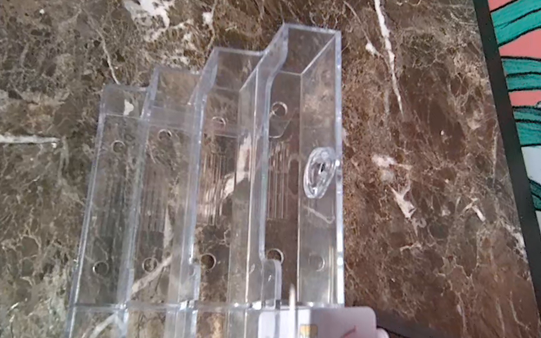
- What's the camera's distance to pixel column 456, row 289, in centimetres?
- 26 centimetres.
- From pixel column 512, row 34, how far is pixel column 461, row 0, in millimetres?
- 53 millimetres.
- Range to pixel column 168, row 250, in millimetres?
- 225 millimetres.
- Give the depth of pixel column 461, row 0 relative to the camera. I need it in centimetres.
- 33 centimetres.
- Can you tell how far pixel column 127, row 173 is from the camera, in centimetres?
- 23 centimetres.
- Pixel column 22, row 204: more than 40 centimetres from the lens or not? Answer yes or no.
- No.
